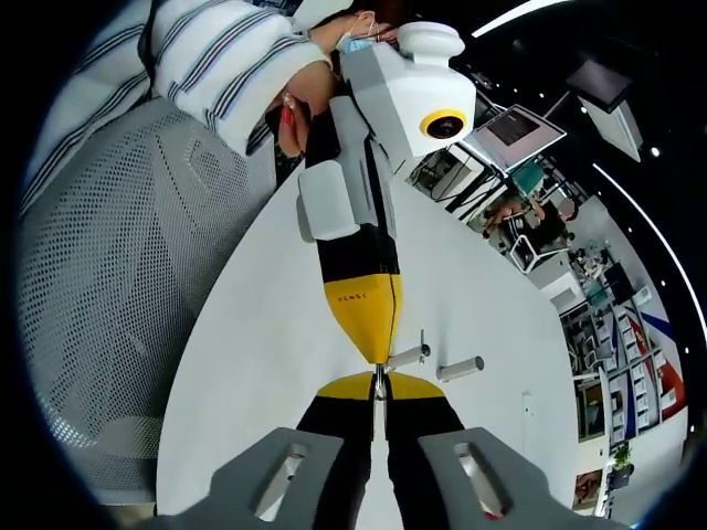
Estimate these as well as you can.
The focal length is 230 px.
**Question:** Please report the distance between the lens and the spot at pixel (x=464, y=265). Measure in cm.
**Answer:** 48.1

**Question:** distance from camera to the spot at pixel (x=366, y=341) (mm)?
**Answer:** 100

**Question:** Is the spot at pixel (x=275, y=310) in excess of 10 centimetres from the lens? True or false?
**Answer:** true

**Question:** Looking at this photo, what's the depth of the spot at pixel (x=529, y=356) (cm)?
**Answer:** 46.3

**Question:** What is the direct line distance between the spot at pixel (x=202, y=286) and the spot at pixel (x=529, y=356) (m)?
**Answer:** 0.676

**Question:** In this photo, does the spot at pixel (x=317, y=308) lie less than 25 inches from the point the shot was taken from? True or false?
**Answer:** true

